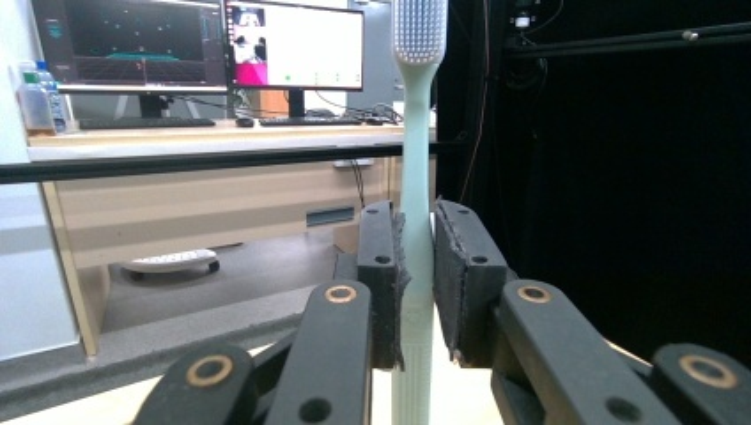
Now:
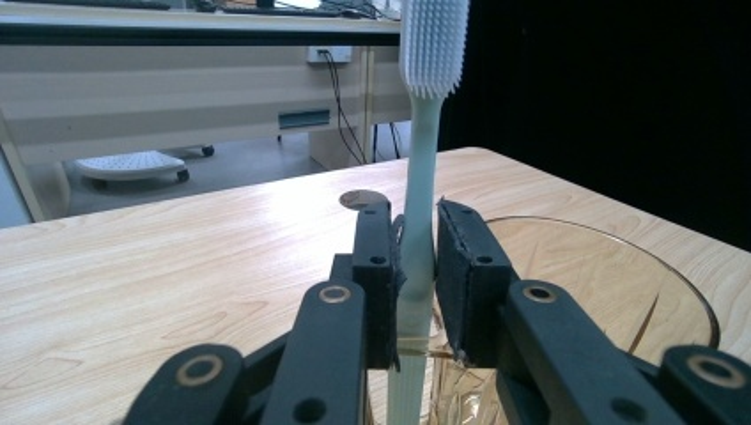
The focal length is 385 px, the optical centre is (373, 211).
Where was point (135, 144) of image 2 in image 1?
[175, 245]
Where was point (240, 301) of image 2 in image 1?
out of view
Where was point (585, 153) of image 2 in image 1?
[605, 252]
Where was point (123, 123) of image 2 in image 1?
[166, 227]
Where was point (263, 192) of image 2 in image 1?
hidden
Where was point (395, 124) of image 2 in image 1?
hidden
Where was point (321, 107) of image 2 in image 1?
[346, 204]
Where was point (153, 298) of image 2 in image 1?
out of view
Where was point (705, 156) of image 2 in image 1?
[727, 263]
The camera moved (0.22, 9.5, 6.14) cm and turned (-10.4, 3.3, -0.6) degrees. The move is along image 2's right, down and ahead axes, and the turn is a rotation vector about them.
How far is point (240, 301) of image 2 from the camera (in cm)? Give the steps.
Same point in image 1: out of view, so can't triangulate
Estimated depth: about 25.3 cm
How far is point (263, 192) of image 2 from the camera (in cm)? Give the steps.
Same point in image 1: hidden, so can't triangulate
Estimated depth: about 40.7 cm
